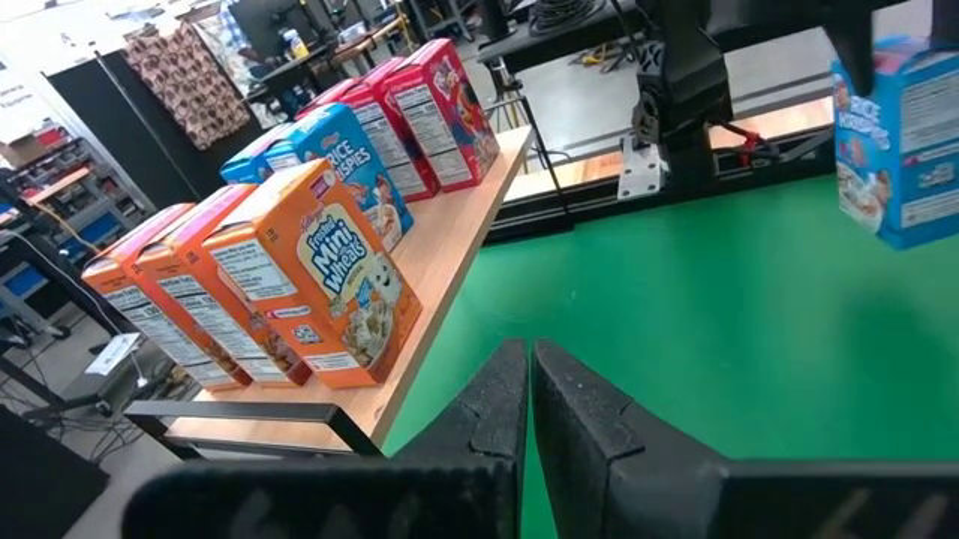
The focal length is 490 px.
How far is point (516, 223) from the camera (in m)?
0.649
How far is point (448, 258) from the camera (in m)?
0.385
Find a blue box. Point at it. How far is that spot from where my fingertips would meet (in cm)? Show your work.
Where the fingertips would meet: at (529, 359), depth ≈ 11.0 cm
Blue box: at (896, 142), depth ≈ 29.5 cm
Forward = object depth - fingertip depth = 29.5 - 11.0 = 18.5 cm
Right of the fingertips ≈ 24.4 cm
Down from the fingertips ≈ -10.0 cm
Straight-line distance = √(forward² + right² + down²) = √(18.5² + 24.4² + (-10.0)²) = 32.2 cm
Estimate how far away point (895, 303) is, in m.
0.361
